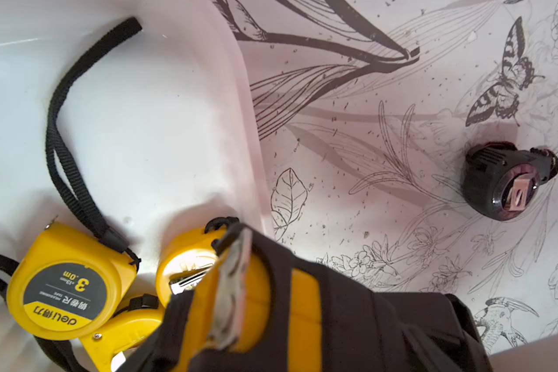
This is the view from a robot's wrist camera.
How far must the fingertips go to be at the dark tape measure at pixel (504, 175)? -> ~0.232 m
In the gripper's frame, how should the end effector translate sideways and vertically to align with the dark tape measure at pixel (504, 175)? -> right by 0.173 m / down by 0.022 m
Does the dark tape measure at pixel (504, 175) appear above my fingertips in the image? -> yes
